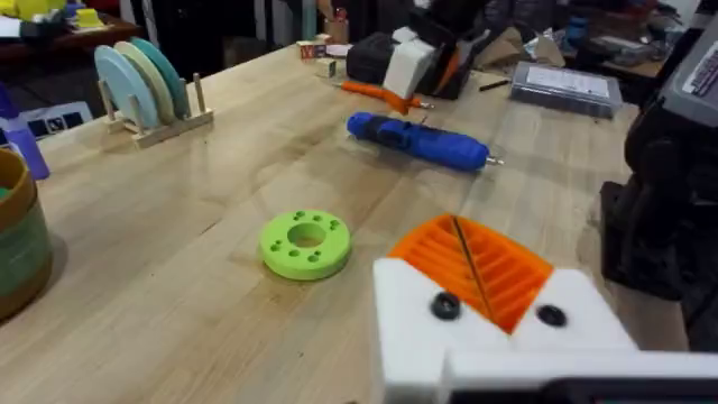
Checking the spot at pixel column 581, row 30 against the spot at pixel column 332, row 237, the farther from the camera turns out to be the spot at pixel column 581, row 30.
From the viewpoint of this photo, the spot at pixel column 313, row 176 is 20.8 inches away.
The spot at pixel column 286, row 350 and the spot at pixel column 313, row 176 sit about 10.1 inches from each other.
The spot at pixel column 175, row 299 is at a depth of 13.9 inches.
